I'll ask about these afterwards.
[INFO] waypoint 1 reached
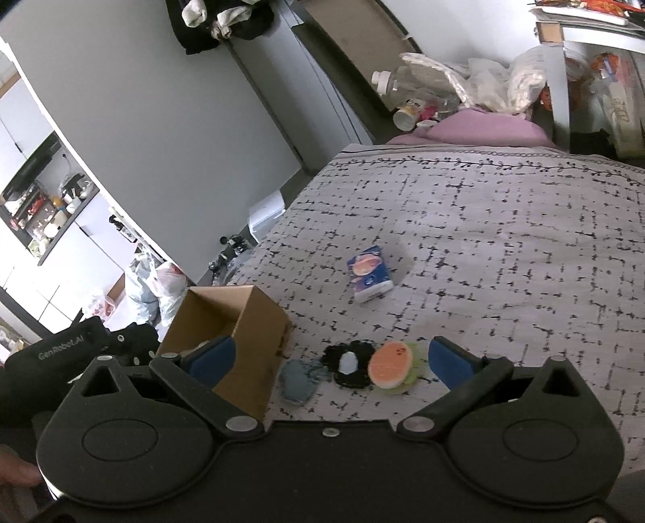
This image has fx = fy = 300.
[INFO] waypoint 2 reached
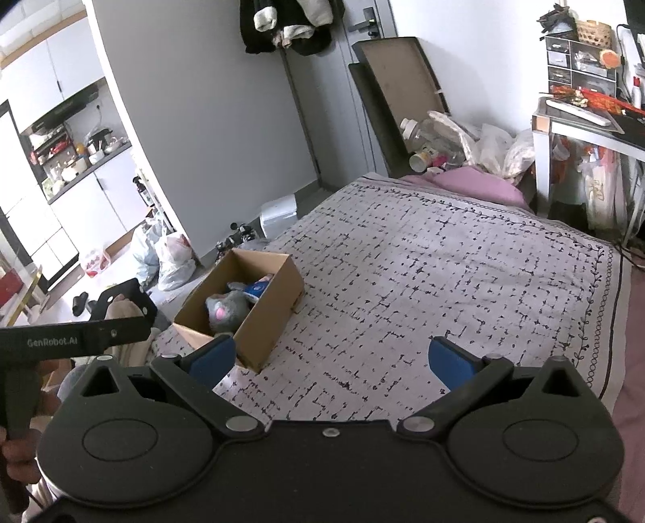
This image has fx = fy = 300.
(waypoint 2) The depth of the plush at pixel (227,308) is 18.8 inches.
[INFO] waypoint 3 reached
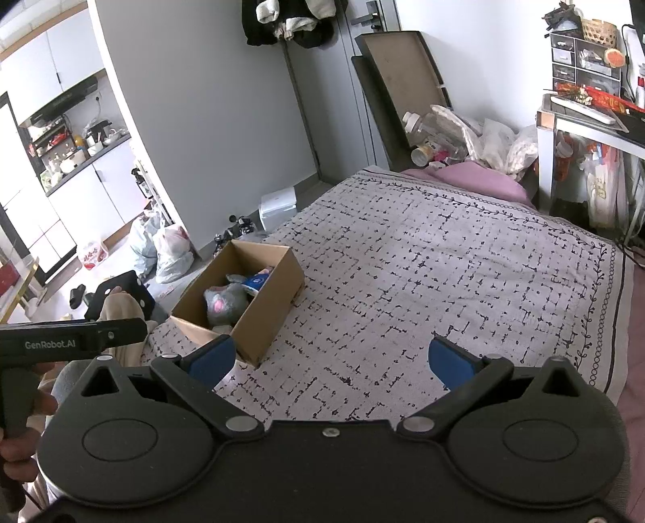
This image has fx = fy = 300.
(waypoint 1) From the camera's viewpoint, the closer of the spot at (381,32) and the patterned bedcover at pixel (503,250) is the patterned bedcover at pixel (503,250).
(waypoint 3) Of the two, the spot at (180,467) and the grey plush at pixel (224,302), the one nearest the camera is the spot at (180,467).
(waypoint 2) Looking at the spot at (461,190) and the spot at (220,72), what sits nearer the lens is the spot at (461,190).
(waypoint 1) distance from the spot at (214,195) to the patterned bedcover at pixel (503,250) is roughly 52.8 inches
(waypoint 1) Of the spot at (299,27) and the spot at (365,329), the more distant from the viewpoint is the spot at (299,27).
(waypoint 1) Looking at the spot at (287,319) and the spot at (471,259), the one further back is the spot at (287,319).
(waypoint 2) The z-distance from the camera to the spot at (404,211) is 26.3 inches.
